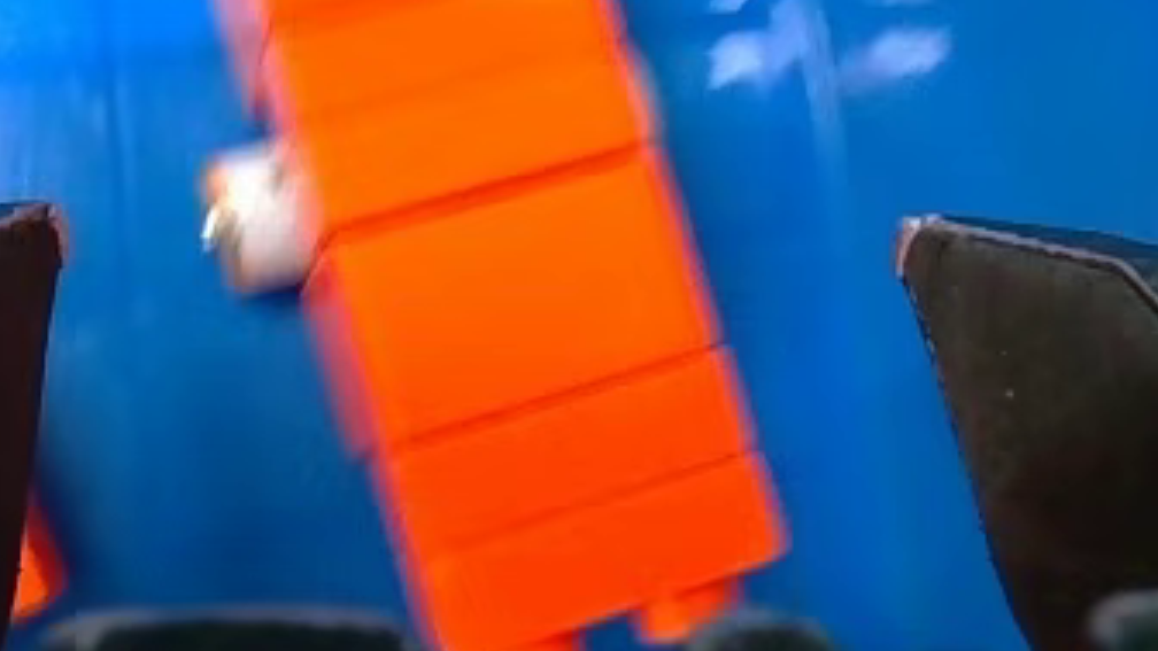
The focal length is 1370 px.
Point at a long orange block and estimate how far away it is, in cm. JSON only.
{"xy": [677, 539], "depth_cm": 11.4}
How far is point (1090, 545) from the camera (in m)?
0.079
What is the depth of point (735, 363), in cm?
14.2
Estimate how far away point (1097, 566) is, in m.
0.079
